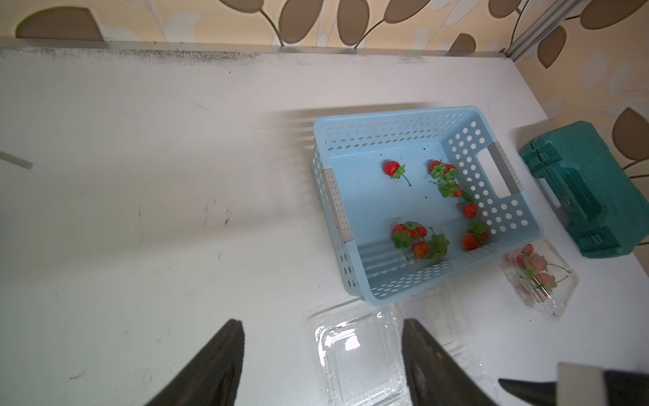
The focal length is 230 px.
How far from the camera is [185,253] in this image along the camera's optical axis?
10.54 inches

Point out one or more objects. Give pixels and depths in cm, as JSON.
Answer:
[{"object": "shut container", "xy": [540, 281], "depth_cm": 38.8}, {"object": "blue basket", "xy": [337, 207], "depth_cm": 24.9}]

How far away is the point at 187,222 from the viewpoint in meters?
0.28

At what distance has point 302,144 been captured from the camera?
1.177 feet

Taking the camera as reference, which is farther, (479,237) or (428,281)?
(479,237)

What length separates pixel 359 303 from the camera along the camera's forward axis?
11.77 inches

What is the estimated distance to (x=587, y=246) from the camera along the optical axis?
42.8 centimetres

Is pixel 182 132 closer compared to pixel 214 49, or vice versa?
pixel 182 132

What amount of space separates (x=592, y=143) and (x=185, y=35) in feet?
2.65

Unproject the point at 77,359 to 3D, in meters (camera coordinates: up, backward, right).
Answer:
(-0.142, -0.216, -0.235)

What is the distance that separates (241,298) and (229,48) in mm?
380

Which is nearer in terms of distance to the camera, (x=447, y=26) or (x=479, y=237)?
(x=479, y=237)

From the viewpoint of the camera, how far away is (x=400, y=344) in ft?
0.97

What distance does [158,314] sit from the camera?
0.24 meters

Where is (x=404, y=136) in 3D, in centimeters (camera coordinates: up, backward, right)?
(10.1, -37.8, 13.5)

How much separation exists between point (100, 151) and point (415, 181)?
44.7cm

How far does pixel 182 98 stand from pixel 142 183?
0.13 meters

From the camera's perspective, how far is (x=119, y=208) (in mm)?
266
